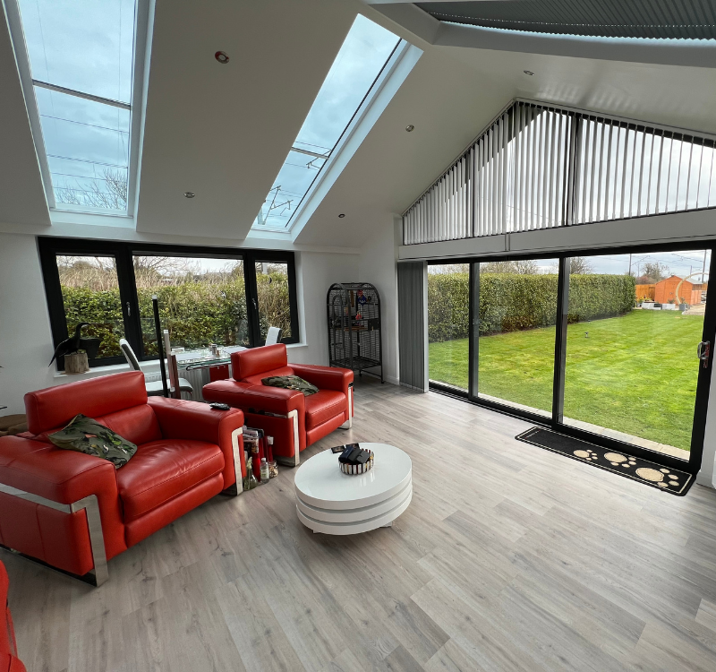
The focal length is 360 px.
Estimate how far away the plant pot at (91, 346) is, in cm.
402.3
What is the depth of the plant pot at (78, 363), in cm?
390.0
